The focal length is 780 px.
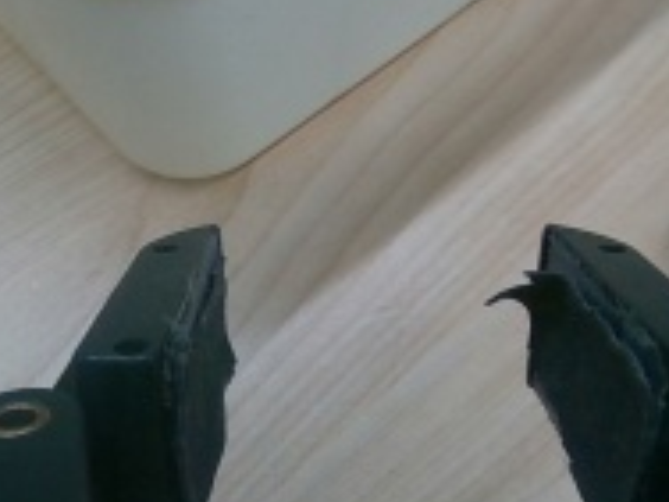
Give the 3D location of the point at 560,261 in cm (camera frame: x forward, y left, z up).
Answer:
(10.3, -3.0, -0.2)

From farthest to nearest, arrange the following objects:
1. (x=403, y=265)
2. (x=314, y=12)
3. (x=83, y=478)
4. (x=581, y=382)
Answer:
(x=403, y=265), (x=314, y=12), (x=581, y=382), (x=83, y=478)

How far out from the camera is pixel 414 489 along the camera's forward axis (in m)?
0.175

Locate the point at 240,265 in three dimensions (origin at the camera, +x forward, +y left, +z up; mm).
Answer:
(200, 24, -4)

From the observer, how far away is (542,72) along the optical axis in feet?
0.766

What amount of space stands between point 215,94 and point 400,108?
67mm

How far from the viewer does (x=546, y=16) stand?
24.4 centimetres

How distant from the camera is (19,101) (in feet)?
0.727

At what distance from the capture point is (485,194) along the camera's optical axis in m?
0.213

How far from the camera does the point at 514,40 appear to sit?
0.239 metres

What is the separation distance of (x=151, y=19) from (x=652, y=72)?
0.515ft

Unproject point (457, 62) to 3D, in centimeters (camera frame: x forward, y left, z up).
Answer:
(23.4, -3.6, 5.6)

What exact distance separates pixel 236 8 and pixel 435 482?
0.112 meters

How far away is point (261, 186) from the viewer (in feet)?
0.694

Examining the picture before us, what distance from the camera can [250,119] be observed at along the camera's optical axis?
0.641 feet

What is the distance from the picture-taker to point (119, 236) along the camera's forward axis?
8.00 inches

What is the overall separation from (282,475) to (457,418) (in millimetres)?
44

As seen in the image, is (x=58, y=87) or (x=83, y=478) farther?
(x=58, y=87)

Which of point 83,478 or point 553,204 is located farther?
point 553,204

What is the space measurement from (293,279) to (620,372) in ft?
0.402

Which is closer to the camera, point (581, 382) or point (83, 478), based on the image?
point (83, 478)

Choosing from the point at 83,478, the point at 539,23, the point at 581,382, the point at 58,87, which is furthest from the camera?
the point at 539,23
